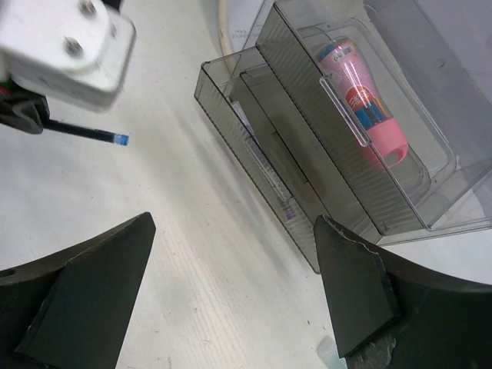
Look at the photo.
Question: Advance the TCP 200 mm along its approach direction: would it remain short of the pink tube at (361, 108)? Format: JSON
Answer: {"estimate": false}

Question: What direction, left or right, puts the gripper in line with the pink tube at (361, 108)? Format: JSON
Answer: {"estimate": "right"}

